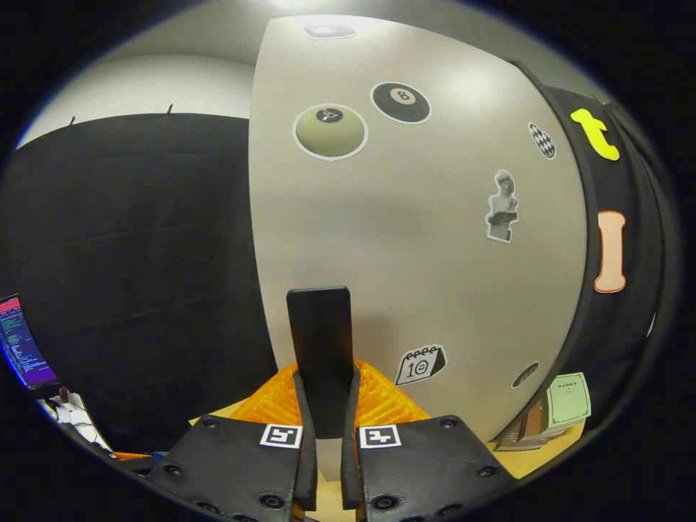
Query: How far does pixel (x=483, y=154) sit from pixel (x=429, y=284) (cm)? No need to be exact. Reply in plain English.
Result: 13 cm
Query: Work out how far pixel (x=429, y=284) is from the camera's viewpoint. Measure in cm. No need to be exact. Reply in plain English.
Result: The depth is 15 cm.
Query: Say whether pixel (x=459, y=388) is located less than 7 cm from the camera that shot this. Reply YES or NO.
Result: NO
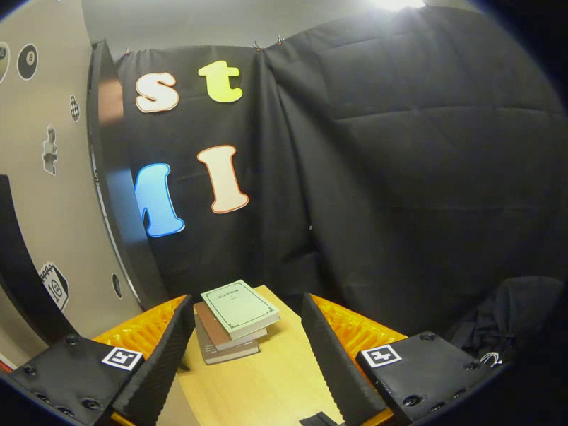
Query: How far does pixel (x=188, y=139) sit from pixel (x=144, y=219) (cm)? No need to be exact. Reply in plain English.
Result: 40 cm
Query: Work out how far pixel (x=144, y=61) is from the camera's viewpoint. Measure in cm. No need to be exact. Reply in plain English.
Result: The depth is 64 cm.
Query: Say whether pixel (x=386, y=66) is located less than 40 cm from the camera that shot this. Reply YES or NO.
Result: NO
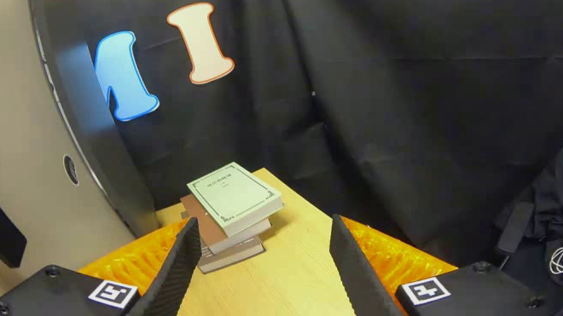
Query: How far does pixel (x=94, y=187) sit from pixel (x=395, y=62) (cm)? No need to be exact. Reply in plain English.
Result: 76 cm
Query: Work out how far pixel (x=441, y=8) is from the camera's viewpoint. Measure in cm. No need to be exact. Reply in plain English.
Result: The depth is 51 cm.
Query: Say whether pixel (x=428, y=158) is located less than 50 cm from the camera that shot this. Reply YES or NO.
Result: NO
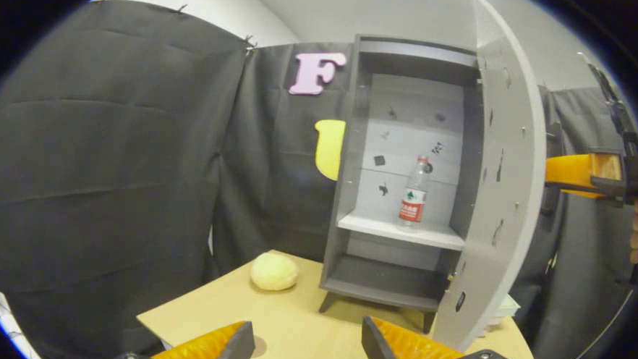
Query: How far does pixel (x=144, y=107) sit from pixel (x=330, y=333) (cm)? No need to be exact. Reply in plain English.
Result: 117 cm
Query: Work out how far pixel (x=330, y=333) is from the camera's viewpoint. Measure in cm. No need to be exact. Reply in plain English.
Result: The depth is 52 cm.
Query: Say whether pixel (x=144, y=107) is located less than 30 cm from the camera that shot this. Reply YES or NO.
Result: NO
